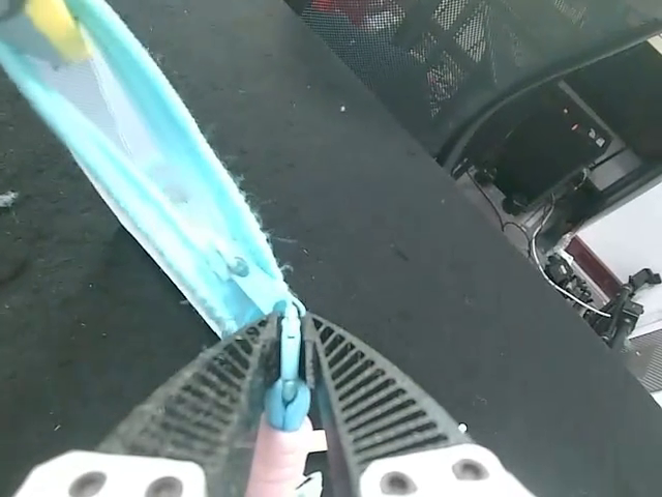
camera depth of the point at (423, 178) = 45.9 centimeters.
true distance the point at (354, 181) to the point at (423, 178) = 8.2 centimeters.
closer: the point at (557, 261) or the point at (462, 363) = The point at (462, 363).
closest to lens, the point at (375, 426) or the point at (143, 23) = The point at (375, 426).
